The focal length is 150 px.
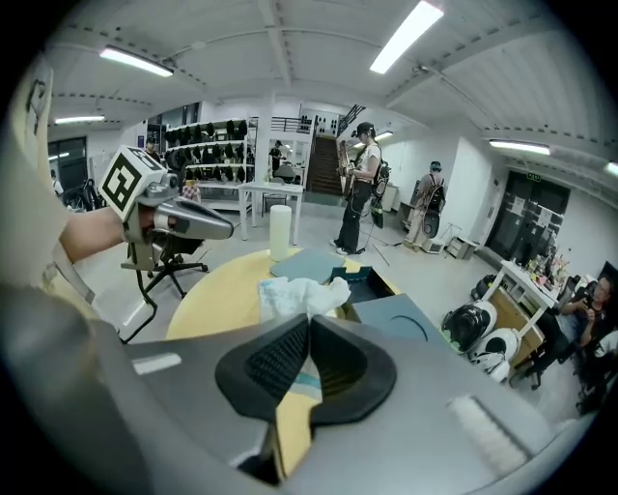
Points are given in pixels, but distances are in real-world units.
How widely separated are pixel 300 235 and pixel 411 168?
341.3 centimetres

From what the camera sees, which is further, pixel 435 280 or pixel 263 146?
pixel 263 146

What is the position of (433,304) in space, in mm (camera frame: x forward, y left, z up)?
(1290, -1360, -672)

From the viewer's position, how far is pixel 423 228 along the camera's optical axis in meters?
2.17

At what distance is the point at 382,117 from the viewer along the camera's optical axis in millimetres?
3102

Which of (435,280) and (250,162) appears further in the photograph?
(250,162)

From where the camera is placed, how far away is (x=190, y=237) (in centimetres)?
16.1

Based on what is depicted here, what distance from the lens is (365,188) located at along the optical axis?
160.0 cm

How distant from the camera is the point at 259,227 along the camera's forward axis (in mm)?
2467

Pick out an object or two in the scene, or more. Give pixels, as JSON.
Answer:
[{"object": "crumpled white paper wad", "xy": [294, 293]}]

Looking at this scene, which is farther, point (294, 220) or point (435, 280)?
point (294, 220)

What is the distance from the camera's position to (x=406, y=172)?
3356mm

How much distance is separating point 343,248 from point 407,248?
139.3cm

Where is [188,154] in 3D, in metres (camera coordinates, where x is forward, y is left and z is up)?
(2.202, 2.548, 1.865)

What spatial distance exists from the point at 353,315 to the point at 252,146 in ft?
11.64

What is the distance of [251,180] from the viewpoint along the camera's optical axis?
2.96 m

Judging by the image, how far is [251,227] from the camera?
7.954 feet

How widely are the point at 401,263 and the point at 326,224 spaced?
5.229 ft
